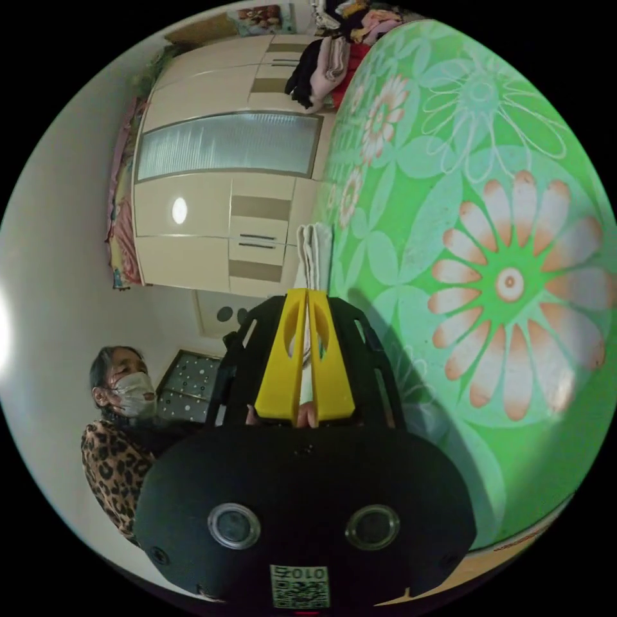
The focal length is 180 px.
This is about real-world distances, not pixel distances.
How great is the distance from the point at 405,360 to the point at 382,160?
0.254 metres

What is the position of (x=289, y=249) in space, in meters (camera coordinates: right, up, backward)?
(-0.164, 0.587, -1.534)

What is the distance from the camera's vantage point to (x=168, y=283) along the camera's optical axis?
1.603 metres

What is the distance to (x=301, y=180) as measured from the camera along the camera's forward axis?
120.2cm

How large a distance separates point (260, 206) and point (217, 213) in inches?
15.30

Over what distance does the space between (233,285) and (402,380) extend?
1822 mm

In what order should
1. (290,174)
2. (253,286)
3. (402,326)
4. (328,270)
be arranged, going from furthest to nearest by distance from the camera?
(253,286), (290,174), (328,270), (402,326)

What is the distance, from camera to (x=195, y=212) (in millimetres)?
1259

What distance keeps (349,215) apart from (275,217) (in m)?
1.266

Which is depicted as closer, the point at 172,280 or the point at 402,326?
the point at 402,326

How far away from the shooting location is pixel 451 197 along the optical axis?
8.4cm

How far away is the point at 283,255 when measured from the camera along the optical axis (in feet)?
5.142

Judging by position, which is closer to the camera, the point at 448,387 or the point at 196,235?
the point at 448,387

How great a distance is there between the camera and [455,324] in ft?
0.287

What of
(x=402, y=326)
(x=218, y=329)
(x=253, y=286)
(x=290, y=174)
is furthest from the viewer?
(x=218, y=329)

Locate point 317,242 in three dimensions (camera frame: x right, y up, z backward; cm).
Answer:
(2.4, 17.6, -41.8)

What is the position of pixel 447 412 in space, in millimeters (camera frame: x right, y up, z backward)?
(85, -60, -81)

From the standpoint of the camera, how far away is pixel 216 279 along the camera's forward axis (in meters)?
1.657

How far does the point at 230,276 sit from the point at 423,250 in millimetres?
1784

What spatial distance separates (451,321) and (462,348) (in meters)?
0.019

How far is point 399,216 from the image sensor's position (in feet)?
0.501

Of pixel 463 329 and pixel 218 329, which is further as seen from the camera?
pixel 218 329

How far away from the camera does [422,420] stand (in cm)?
10.0
